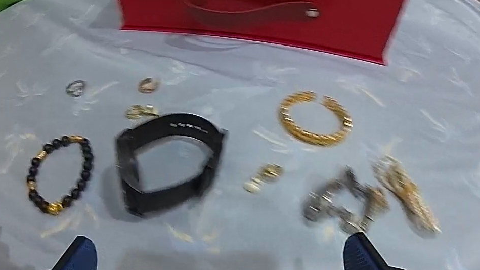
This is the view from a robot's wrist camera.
1. Quick check: width of the black wristwatch at x=178, y=125 in m? No need to be exact. Tell me briefly.
Close to 0.07 m.
2. What's the depth to the black wristwatch at x=178, y=125 in m? No need to be exact. Tell me briefly.
I'd estimate 0.22 m.
